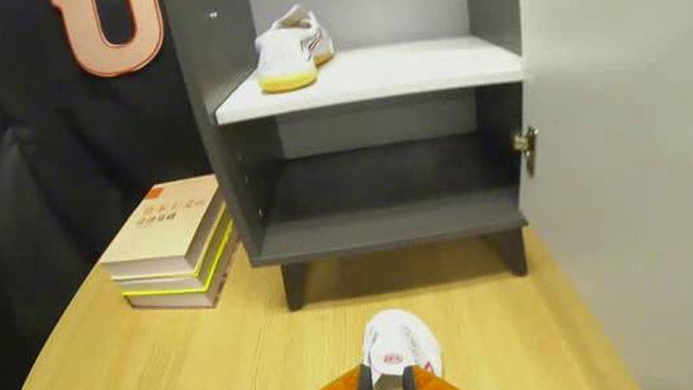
<question>camera to the wooden floor near (163, 374) distance pls
(in mm)</question>
<answer>approximately 461 mm</answer>
<question>Say the depth of the pale shelf near (411, 72). (in mm)</question>
<answer>approximately 424 mm</answer>
<question>Judging from the image, how far is the point at (666, 147) from the point at (651, 63) in mm?</question>
<answer>approximately 59 mm</answer>
<question>the depth at the yellow sole near (289, 82) in mm?</question>
<answer>approximately 414 mm</answer>
<question>What depth would a depth sensor at the camera report for the point at (675, 336) in mm?</question>
<answer>approximately 207 mm</answer>
